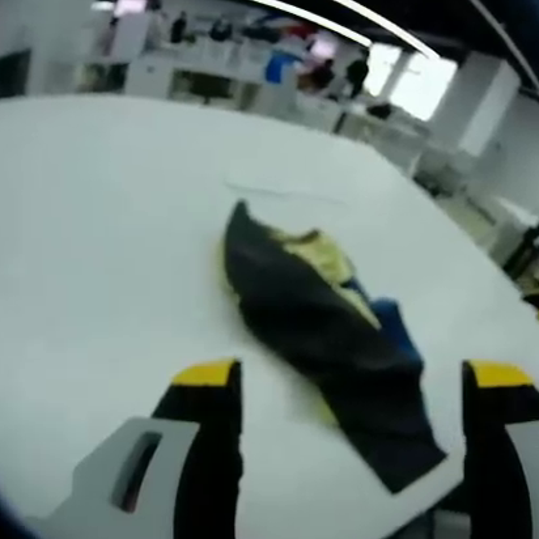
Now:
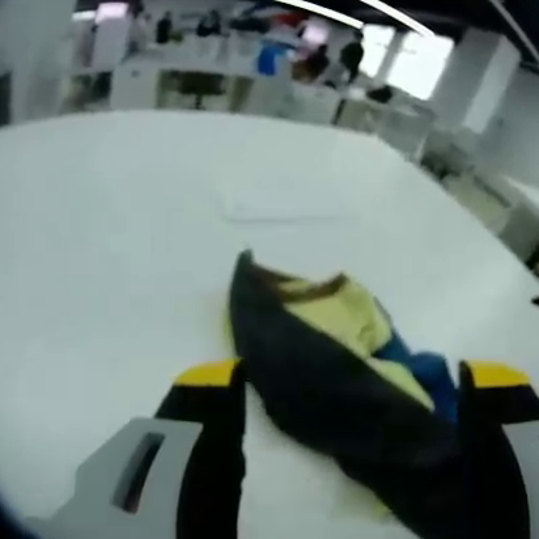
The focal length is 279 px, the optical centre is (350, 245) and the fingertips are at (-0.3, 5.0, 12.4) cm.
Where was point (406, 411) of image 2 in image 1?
[360, 326]
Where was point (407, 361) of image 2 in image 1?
[365, 301]
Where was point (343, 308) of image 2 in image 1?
[313, 250]
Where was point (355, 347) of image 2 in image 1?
[322, 274]
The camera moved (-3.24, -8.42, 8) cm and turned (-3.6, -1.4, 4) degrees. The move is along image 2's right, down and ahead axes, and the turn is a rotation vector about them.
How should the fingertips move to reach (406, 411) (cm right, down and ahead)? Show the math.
Match in image 1: (360, 326)
Lens distortion: too large to triangulate
Depth by eye ≈ 20.9 cm
Right of the camera ≈ 4.9 cm
Down from the camera ≈ 14.5 cm
From the fingertips = (right, down, depth) - fingertips = (4.9, 14.5, 20.9) - (-0.3, 5.0, 12.4) = (5.2, 9.5, 8.5) cm
If I closed now, would that point be between the fingertips? no
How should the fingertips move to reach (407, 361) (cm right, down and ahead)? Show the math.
Match in image 1: (365, 301)
Lens distortion: too large to triangulate
Depth by eye ≈ 30.1 cm
Right of the camera ≈ 6.7 cm
Down from the camera ≈ 13.6 cm
From the fingertips = (right, down, depth) - fingertips = (6.7, 13.6, 30.1) - (-0.3, 5.0, 12.4) = (7.0, 8.6, 17.7) cm
If I closed now, would that point be between the fingertips? no
